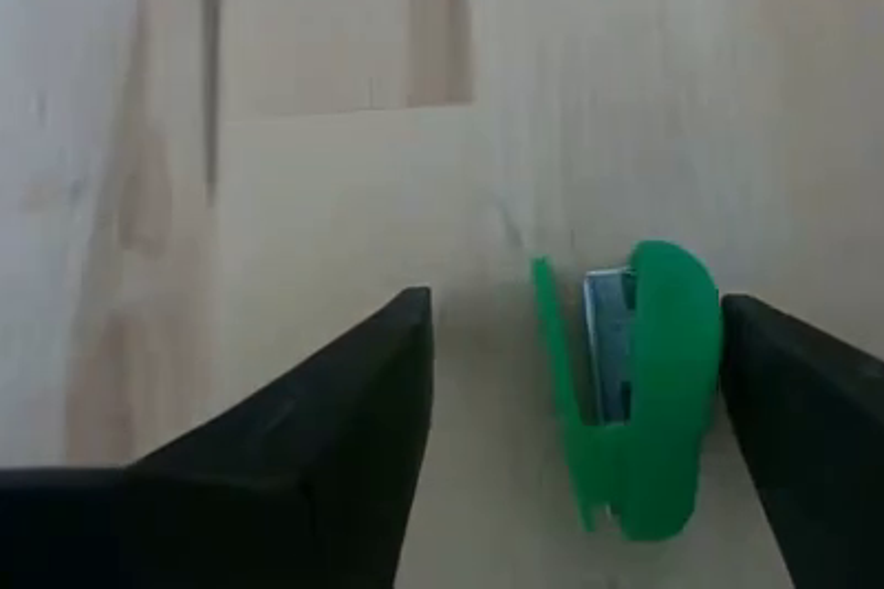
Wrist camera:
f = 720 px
Q: How much must you move, and which ways, to put your fingers on the small green staple remover at (x=644, y=382) (millimetres)?
A: 8 mm to the right, 1 mm down, 15 mm back
